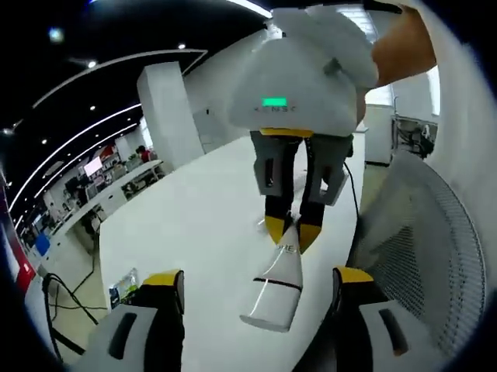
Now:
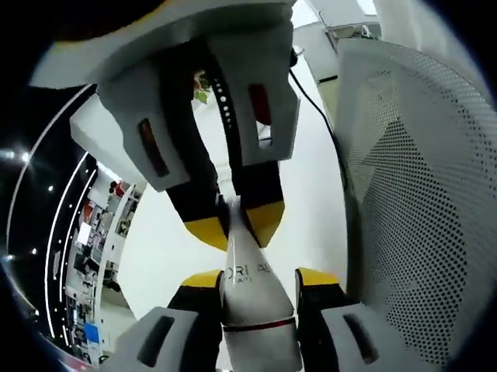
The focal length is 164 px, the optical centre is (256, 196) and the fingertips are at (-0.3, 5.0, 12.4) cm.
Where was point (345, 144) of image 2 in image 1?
[364, 228]
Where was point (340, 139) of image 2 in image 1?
[363, 222]
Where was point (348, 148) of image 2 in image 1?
[366, 229]
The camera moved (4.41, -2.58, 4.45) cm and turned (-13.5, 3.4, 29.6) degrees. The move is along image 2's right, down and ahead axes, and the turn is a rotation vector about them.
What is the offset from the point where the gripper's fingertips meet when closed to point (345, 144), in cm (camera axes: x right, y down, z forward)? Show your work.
In image 1: (364, 228)
Lens distortion: too large to triangulate
Depth by eye ≈ 21.9 cm
Right of the camera ≈ 13.8 cm
Down from the camera ≈ -8.1 cm
From the fingertips = (right, down, depth) - fingertips = (13.8, -8.1, 21.9) - (-0.3, 5.0, 12.4) = (14.1, -13.1, 9.5) cm
Is that point where the fingertips would close? no
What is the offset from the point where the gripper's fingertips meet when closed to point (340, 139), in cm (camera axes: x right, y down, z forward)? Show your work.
In image 1: (363, 222)
Lens distortion: too large to triangulate
Depth by eye ≈ 23.5 cm
Right of the camera ≈ 14.0 cm
Down from the camera ≈ -9.6 cm
From the fingertips = (right, down, depth) - fingertips = (14.0, -9.6, 23.5) - (-0.3, 5.0, 12.4) = (14.3, -14.6, 11.1) cm
Is that point where the fingertips would close? no
